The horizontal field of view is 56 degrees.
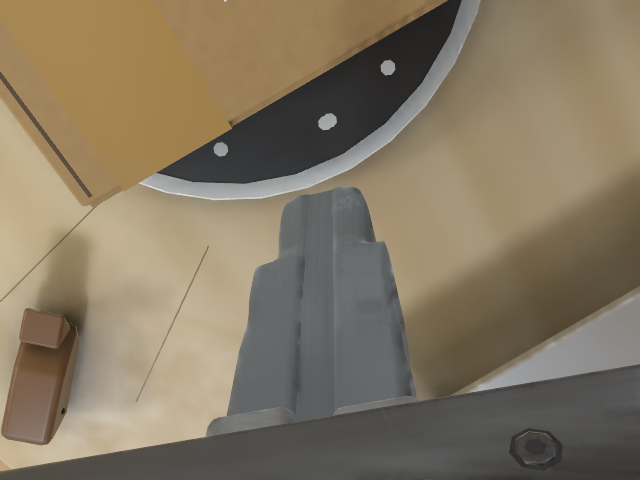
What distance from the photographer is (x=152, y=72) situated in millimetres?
177

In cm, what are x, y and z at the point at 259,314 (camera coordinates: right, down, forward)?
(-1.1, 1.4, 10.9)

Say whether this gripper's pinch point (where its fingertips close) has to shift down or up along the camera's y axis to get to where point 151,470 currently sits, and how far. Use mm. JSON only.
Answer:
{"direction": "down", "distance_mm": 29}

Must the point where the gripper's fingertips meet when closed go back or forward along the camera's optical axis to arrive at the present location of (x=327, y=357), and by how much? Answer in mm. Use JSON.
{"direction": "back", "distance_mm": 58}

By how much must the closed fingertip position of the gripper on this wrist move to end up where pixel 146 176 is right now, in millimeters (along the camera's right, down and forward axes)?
(-57, -16, 35)

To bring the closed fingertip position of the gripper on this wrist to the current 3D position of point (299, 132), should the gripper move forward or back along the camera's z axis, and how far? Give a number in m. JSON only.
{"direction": "forward", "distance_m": 0.089}

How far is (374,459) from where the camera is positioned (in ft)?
0.197

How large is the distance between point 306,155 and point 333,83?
0.031m

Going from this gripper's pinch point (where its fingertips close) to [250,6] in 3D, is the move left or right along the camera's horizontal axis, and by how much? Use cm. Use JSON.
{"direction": "left", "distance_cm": 2.3}

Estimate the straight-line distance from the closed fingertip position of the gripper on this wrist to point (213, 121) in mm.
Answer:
57

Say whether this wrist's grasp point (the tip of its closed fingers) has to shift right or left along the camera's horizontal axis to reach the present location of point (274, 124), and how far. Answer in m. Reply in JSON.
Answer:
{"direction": "left", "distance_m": 0.021}

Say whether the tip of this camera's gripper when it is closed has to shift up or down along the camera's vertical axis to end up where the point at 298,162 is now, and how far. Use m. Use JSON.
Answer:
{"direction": "up", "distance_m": 0.028}

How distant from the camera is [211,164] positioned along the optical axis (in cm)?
24.4

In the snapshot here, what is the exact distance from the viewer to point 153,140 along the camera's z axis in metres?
0.184

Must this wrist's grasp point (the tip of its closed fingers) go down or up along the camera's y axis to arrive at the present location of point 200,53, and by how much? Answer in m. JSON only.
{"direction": "up", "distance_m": 0.051}

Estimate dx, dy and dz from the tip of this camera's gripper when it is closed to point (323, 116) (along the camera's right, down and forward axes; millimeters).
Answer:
(-1, -46, 87)

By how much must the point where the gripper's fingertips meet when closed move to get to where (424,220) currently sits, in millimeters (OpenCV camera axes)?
(49, -6, 144)

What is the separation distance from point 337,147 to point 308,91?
25 mm

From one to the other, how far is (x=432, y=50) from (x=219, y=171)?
3.84 inches

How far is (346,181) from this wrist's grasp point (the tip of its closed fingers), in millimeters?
137
